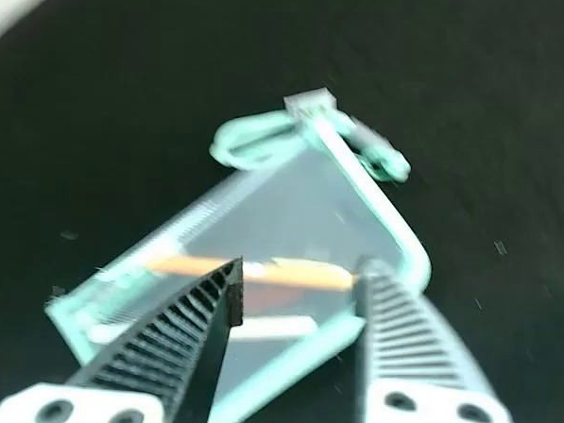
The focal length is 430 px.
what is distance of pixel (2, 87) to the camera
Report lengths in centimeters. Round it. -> About 41 centimeters
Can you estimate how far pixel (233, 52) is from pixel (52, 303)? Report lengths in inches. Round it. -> About 10 inches
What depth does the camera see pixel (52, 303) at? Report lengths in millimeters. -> About 331 millimeters
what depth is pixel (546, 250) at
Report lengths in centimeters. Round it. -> About 27 centimeters
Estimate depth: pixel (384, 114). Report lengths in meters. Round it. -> About 0.32 meters
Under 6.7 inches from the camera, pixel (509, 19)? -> Nope
